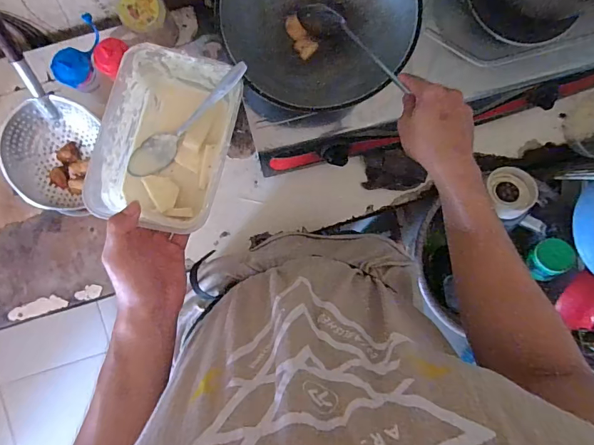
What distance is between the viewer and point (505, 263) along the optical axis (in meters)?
0.417

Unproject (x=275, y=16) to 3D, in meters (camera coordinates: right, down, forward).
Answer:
(-0.037, -0.347, 0.642)

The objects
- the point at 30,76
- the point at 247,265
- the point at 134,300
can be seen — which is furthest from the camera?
the point at 30,76

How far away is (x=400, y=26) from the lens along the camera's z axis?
2.059 ft

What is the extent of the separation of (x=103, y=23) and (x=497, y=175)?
0.803 m

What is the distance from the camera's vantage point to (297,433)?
22.2 cm

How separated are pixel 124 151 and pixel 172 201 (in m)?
0.073

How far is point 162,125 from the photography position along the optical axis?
440 mm

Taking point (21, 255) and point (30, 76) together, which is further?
point (21, 255)

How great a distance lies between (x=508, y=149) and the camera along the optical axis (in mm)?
851

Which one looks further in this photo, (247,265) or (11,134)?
(11,134)

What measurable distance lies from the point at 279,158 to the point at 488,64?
0.426m

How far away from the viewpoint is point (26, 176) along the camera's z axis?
27.46 inches

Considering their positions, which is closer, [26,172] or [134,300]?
[134,300]

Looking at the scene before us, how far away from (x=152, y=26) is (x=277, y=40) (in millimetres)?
208

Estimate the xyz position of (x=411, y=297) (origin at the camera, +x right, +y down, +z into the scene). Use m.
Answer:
(0.141, 0.090, 0.523)

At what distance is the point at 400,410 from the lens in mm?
227

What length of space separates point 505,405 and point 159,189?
34.6cm

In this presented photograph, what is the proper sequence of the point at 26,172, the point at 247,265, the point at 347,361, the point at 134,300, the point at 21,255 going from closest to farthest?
the point at 347,361, the point at 134,300, the point at 247,265, the point at 26,172, the point at 21,255

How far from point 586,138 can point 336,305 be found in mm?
823

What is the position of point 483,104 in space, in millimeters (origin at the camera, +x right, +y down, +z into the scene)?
(359, -233, 783)

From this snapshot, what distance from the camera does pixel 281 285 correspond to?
38.6cm

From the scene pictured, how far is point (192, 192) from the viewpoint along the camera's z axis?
430mm
